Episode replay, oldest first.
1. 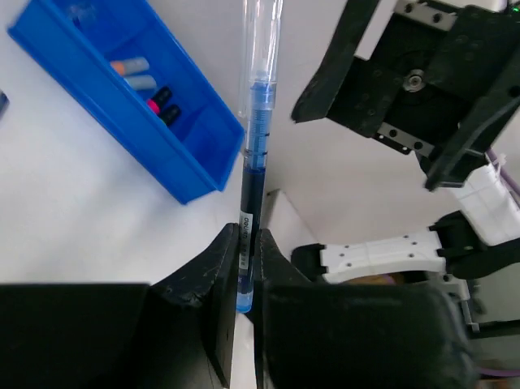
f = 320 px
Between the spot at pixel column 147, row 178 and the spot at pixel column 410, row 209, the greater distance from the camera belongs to the spot at pixel column 410, row 209.
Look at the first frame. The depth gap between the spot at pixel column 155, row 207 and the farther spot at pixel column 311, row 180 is 13.7 inches.
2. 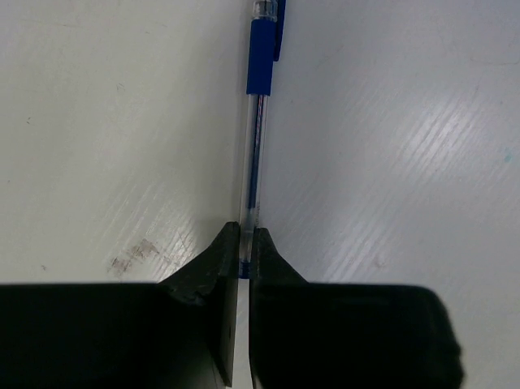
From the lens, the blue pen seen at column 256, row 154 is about 5.7 inches away.
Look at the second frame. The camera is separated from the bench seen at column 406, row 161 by 5.9 inches.
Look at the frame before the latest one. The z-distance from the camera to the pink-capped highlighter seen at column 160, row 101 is 22.2 inches.
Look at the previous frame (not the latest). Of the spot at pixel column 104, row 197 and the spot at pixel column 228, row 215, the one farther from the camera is the spot at pixel column 228, row 215.
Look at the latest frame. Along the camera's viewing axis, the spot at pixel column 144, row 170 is 5.7 inches out.
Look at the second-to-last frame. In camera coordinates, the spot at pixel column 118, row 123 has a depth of 18.1 inches.
